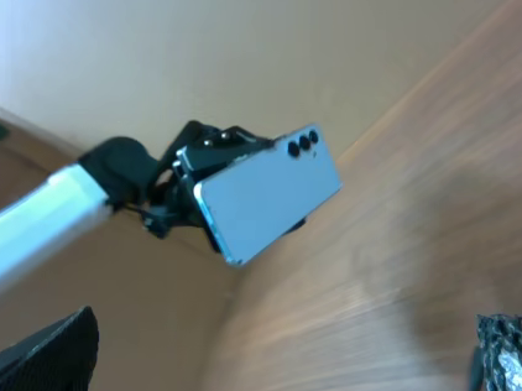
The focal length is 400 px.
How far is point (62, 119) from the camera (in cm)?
101.6
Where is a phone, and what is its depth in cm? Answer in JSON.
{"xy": [261, 196], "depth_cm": 32.1}
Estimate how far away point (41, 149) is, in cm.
103.4
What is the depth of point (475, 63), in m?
0.510
